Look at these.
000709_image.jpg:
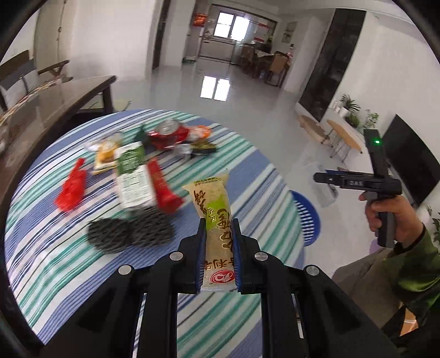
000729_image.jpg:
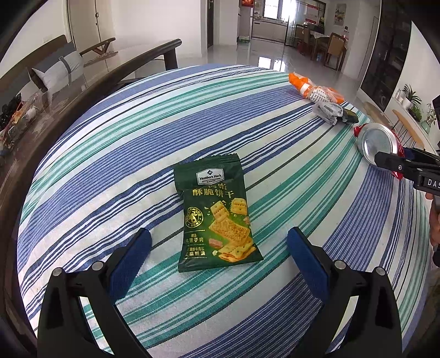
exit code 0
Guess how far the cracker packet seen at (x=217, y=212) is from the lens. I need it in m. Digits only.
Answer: 0.108
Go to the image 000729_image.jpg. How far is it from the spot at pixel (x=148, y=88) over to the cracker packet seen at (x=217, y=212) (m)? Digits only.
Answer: 0.277
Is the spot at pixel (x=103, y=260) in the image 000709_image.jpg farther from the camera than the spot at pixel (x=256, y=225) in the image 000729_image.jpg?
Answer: yes
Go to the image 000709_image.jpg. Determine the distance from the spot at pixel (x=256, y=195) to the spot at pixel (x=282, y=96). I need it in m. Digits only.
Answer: 3.329
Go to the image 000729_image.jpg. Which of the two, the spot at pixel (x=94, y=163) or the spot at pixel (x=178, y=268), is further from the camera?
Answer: spot at pixel (x=94, y=163)
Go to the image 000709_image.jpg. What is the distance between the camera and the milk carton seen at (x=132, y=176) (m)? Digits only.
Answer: 0.227
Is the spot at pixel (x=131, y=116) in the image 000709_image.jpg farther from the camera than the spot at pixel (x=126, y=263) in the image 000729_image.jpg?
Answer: yes
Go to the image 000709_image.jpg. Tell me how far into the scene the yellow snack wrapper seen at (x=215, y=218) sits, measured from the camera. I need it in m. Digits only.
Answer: 0.118
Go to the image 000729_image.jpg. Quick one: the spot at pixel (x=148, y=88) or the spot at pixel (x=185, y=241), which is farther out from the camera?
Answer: spot at pixel (x=148, y=88)
